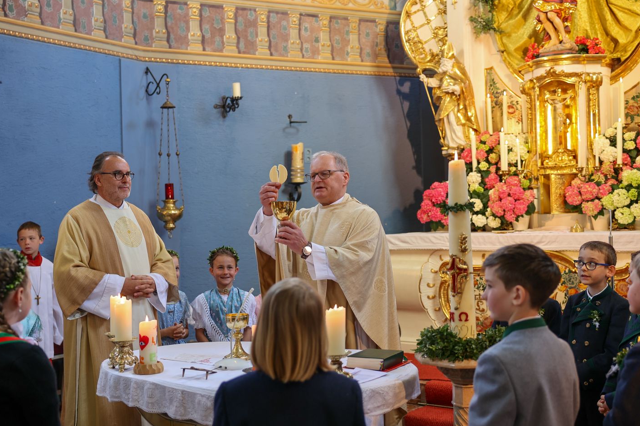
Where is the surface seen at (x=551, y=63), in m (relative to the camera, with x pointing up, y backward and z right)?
(1.32, -6.38, 2.04)

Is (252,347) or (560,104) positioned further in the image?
(560,104)

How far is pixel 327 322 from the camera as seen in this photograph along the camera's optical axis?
2563mm

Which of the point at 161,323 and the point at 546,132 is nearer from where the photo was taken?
the point at 161,323

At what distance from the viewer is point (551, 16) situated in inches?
256

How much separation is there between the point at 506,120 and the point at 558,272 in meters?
4.86

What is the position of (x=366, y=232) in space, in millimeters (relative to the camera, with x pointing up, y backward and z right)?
(-101, -3784, 244)

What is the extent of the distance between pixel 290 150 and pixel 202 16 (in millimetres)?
1593

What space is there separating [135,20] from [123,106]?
880mm

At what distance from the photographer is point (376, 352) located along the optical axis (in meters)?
2.92

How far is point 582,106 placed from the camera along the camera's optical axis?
248 inches

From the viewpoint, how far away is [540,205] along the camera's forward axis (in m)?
6.65

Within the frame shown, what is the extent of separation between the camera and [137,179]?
6.72m

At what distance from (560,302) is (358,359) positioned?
3.23 meters

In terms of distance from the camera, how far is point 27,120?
5.91 metres

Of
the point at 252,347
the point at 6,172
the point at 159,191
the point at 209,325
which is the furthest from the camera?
the point at 159,191

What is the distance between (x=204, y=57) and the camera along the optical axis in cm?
709

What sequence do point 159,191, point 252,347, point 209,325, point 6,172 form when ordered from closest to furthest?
1. point 252,347
2. point 209,325
3. point 6,172
4. point 159,191

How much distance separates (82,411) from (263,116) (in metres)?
4.20

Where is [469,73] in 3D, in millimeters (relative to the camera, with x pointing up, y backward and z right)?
(1386, -7202, 1491)

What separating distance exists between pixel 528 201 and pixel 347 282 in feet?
10.7

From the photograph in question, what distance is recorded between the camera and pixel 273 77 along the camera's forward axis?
741cm

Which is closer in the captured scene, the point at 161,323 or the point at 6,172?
the point at 161,323
